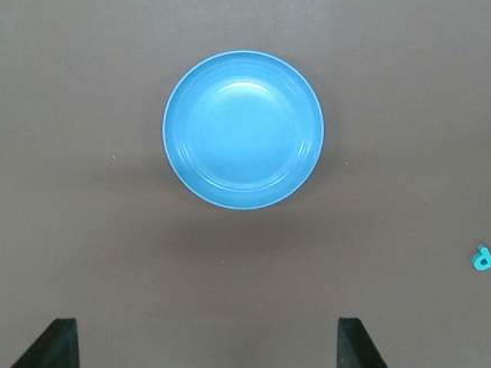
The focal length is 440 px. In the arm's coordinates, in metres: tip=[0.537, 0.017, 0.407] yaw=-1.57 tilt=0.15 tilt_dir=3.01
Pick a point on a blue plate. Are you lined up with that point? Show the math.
Blue plate: pixel (244, 119)
Spot straight below the gripper: (234, 135)
Error right in the image ≈ 0.013 m
Error up in the image ≈ 0.020 m
Image right, in the arm's axes = (cos(yaw), sin(yaw)) = (cos(-1.57), sin(-1.57)) = (0.001, -1.000)
Image up, in the arm's axes = (-sin(yaw), cos(yaw)) = (1.000, 0.001)
Move = error right · image right + error up · image up = 0.013 · (0.001, -1.000) + 0.020 · (1.000, 0.001) = (0.020, -0.013) m
New position = tip + move = (0.537, 0.017) + (0.020, -0.013) = (0.557, 0.004) m
Length of the move = √(0.020² + (-0.013)²) = 0.024 m
Lined up (within 0.02 m)? 0.024 ≥ 0.02, so no
